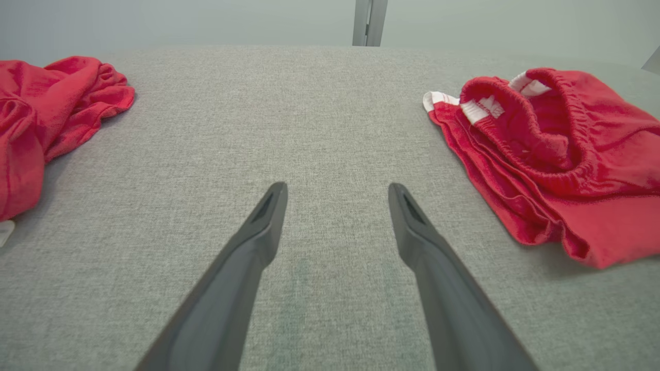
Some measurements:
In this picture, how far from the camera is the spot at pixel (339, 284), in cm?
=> I'd estimate 13.3 cm.
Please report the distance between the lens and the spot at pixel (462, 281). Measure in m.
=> I'd estimate 0.063 m.
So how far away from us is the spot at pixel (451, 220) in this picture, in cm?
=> Maybe 15.9 cm.
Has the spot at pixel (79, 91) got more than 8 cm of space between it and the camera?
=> yes
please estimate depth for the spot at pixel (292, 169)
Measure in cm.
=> 17.9 cm or so.
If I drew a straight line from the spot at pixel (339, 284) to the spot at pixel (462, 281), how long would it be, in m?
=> About 0.081 m.
